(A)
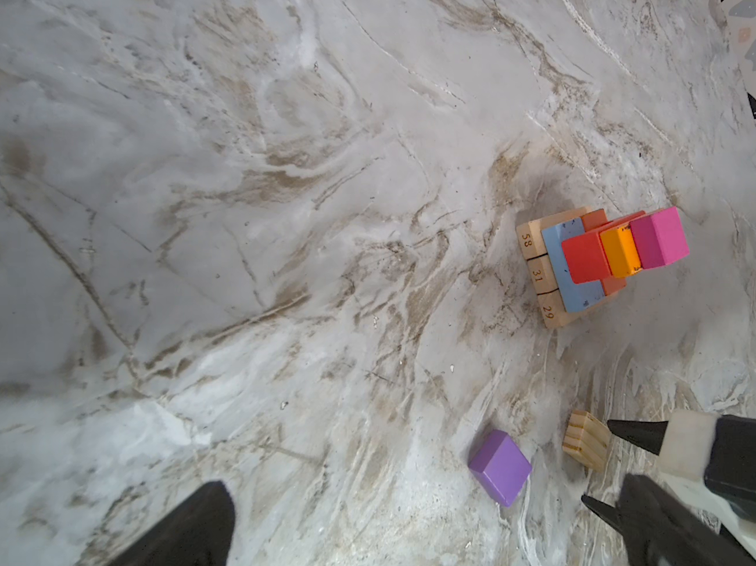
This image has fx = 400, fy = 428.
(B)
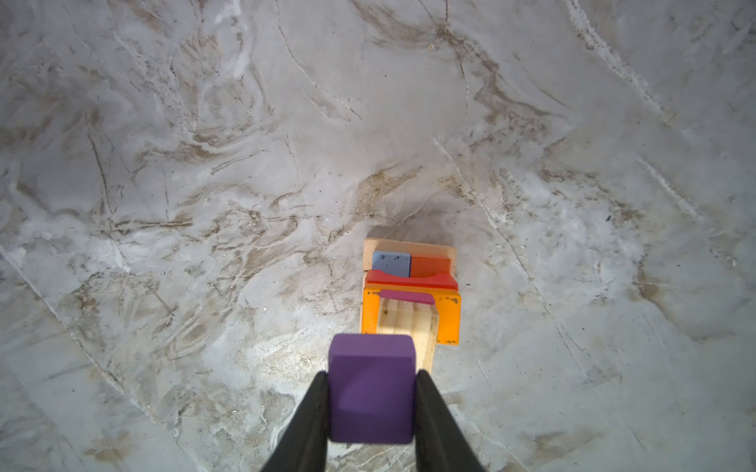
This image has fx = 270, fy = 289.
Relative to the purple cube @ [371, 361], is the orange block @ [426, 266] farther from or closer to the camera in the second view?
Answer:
Farther.
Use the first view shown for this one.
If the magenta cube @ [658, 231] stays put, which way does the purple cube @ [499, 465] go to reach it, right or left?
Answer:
Right.
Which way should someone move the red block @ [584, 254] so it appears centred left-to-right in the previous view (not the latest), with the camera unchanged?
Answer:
Left.
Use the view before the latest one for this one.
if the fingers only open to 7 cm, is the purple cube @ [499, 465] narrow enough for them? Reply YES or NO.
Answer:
YES.
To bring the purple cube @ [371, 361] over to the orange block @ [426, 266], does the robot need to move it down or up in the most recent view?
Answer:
Up.
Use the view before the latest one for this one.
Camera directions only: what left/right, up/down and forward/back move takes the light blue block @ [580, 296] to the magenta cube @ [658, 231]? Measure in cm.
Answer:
2.7 cm right, then 3.8 cm up, then 4.9 cm back.
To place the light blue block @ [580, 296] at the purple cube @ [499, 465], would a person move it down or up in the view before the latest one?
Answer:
Down.
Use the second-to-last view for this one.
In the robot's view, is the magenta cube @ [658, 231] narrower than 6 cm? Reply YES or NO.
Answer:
YES.
